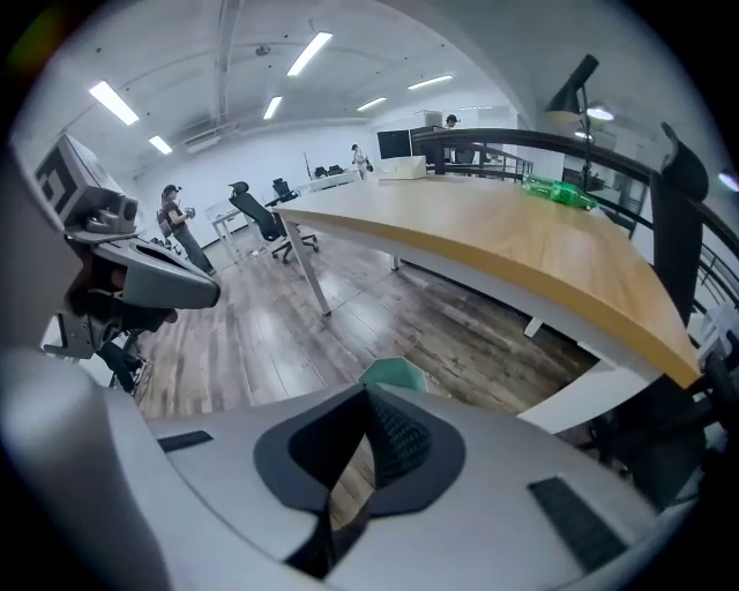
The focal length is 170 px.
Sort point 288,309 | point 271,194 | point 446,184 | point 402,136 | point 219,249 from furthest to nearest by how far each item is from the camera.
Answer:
point 271,194
point 219,249
point 402,136
point 288,309
point 446,184

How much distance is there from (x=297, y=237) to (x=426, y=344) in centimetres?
85.8

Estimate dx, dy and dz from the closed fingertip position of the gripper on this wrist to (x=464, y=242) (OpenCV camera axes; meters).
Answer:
(0.107, -0.107, 0.057)

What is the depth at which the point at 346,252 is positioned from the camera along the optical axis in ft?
6.01

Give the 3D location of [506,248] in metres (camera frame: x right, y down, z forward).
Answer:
(0.138, -0.046, 0.144)

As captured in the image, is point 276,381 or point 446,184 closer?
point 446,184

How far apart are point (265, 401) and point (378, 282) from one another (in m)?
1.07

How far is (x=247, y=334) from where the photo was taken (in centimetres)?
113.3

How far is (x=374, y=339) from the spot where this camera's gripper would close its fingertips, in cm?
86.7

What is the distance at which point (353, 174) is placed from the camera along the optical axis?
11.536ft

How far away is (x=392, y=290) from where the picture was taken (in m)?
1.24

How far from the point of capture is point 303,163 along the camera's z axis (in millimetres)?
4314

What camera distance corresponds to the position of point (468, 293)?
1092 millimetres

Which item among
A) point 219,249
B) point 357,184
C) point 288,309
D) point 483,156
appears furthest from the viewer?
point 219,249

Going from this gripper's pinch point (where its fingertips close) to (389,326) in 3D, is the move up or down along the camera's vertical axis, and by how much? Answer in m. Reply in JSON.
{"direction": "down", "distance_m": 0.132}

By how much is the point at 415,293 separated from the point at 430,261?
0.98 metres

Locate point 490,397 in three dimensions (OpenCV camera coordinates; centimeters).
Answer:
(52.8, 44.7, 59.8)

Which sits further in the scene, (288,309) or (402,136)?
(402,136)

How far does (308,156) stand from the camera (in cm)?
428.9

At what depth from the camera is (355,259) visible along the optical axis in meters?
1.68

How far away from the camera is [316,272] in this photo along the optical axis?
1.61 metres

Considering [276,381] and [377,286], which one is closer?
[276,381]

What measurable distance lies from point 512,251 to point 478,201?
225 millimetres

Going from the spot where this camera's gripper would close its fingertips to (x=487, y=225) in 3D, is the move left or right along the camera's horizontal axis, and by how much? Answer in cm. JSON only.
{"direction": "right", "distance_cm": 16.3}

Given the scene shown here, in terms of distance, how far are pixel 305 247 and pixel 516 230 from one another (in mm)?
2281

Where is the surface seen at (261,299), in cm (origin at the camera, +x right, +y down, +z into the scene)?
(-97.0, 4.5, 143.8)

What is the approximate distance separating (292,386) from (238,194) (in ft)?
6.72
